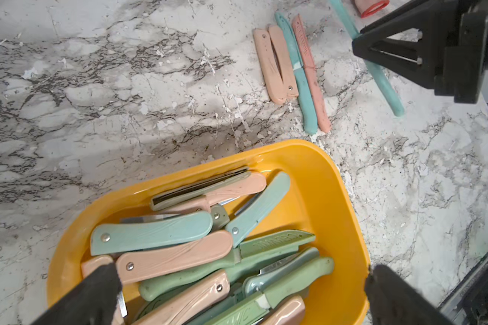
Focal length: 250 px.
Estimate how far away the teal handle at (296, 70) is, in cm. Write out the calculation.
True size ≈ 16.9 cm
Edge pixels: (282, 14), (313, 134)
Apparent size = √((313 - 282)² + (134 - 14)²) = 124 px
Distance = focal length × true size / apparent size = 250 × 16.9 / 124 = 34.1 cm
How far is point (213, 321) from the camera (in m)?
0.207
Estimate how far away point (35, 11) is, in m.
0.247
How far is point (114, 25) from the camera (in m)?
0.274
